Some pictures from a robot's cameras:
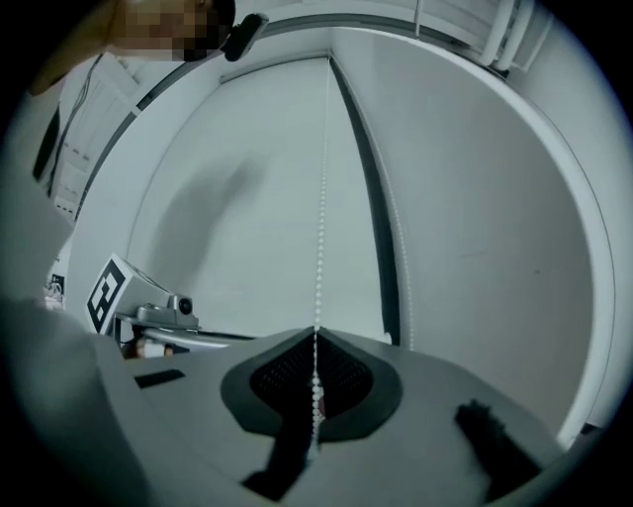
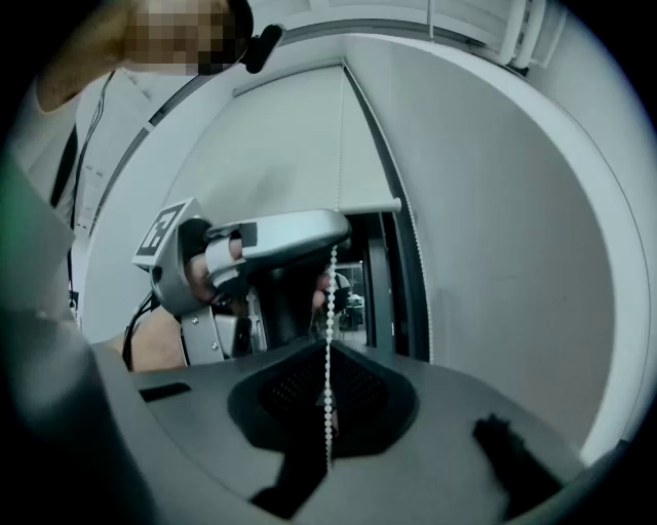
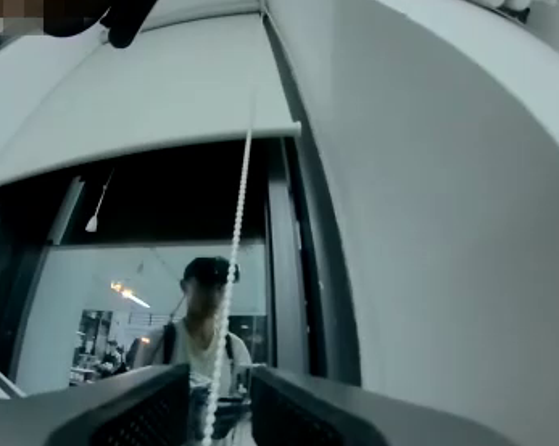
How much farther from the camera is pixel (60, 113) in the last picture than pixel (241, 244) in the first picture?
198 mm
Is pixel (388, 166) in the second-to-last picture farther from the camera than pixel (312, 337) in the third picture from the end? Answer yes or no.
Yes
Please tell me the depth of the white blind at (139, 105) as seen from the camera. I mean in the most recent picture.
435 mm
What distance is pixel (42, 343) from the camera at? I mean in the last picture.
388 mm
